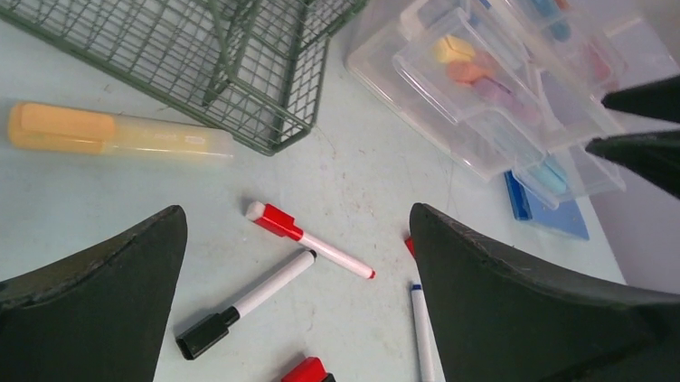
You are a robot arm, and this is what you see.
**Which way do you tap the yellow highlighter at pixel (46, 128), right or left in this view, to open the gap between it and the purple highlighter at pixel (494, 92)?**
Left

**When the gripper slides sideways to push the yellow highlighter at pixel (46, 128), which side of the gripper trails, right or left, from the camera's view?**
Right

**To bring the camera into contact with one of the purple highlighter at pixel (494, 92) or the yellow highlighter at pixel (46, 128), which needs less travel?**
The yellow highlighter

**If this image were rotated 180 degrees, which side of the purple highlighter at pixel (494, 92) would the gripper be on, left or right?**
Right

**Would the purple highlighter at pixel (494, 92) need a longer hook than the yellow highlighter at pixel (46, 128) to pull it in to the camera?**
Yes

